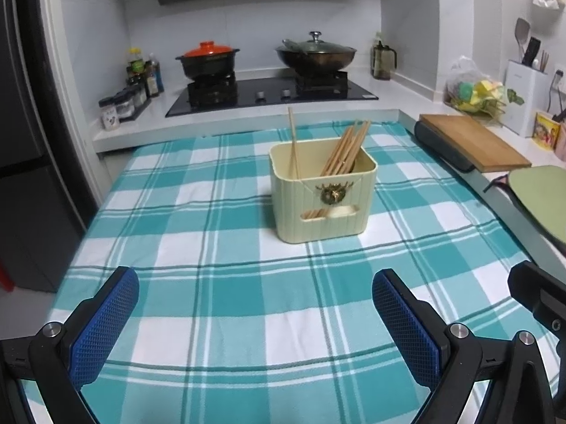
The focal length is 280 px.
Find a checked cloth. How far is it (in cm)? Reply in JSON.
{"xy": [247, 329], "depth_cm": 33.2}
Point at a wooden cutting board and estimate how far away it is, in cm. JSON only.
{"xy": [483, 149], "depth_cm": 51.1}
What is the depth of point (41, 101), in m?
0.649
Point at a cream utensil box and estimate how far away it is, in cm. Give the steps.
Position in the image: (345, 195)
Edge pixels: (272, 194), (374, 185)
Size in the image = √((374 - 272)² + (194 - 185)²) = 102 px
Physical size ≈ 15.9 cm
Depth = focal length · physical size / size in the image = 280 · 15.9 / 102 = 43.6 cm
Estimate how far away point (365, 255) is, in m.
0.415
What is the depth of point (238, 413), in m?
0.235
